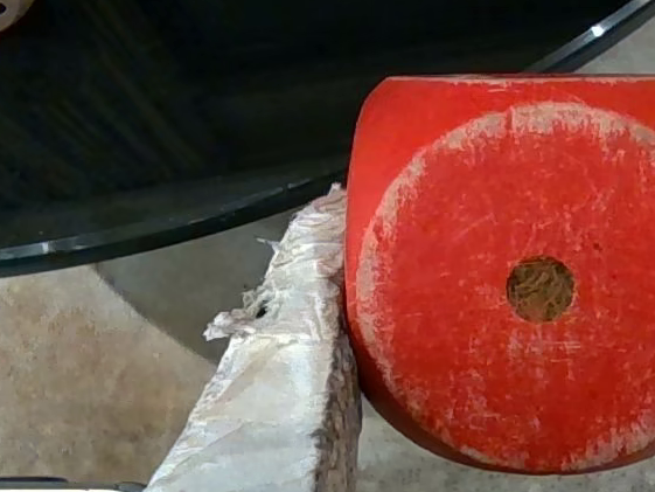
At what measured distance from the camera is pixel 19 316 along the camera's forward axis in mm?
794

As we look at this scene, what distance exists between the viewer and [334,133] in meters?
0.285

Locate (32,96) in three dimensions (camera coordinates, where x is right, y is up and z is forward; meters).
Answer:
(-0.113, 0.058, 0.323)

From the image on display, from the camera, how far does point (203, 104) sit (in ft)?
0.996

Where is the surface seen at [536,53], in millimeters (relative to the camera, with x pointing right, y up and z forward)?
(79, 73, 278)

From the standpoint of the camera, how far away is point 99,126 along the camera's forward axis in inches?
12.21

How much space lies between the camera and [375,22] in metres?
0.301

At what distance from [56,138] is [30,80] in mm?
32

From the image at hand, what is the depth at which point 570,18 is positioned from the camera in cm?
28.2

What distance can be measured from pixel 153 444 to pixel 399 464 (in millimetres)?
225

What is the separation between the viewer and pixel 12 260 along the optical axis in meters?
0.295

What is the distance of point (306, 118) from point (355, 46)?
0.036 m

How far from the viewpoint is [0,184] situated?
1.016 ft

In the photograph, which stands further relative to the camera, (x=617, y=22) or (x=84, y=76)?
(x=84, y=76)

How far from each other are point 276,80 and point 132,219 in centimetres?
7.5

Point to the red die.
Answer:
(549, 276)
